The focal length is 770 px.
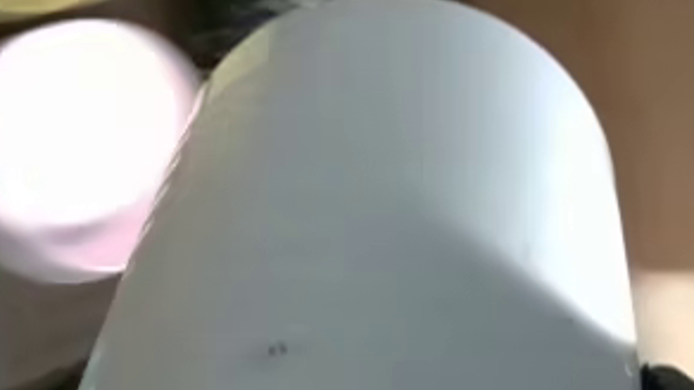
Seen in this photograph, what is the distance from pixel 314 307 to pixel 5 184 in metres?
0.332

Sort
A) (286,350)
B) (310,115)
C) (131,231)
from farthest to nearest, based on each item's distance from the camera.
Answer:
(131,231) → (310,115) → (286,350)

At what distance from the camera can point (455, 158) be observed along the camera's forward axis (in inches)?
3.59

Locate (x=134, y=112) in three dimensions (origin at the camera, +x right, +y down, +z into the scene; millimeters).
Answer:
(-114, -44, 412)

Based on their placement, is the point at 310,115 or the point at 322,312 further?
the point at 310,115

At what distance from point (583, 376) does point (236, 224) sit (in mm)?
40

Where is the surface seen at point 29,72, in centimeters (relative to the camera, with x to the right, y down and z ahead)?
(-15.3, -5.9, 36.9)

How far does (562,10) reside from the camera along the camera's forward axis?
2.531 feet

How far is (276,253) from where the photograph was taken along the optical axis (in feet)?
0.270

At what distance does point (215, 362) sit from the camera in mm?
75

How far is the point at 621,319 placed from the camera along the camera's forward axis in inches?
3.68

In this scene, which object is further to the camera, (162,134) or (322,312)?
(162,134)

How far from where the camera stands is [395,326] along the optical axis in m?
0.075

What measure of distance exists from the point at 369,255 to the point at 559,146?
3.8 centimetres

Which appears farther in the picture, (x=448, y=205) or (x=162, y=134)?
(x=162, y=134)

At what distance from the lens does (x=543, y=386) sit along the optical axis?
0.247ft

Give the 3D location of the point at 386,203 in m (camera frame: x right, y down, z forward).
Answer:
(0.004, 0.001, 0.085)

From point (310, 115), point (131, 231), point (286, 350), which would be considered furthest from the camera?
point (131, 231)

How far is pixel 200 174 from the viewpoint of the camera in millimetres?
98

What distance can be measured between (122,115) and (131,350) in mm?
347

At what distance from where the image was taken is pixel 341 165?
8.9cm
